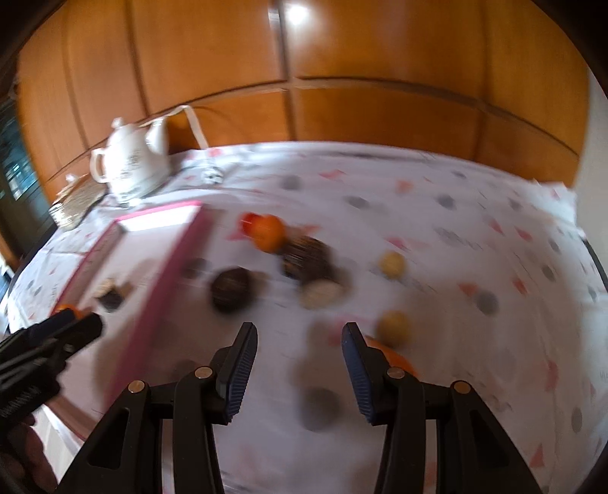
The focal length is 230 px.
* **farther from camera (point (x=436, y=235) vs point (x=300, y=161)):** point (x=300, y=161)
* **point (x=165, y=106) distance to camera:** 0.406m
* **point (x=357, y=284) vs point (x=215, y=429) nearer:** point (x=215, y=429)
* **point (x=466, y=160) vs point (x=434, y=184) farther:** point (x=466, y=160)
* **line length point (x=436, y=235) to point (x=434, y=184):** 0.093m
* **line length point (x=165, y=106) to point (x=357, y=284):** 0.589m
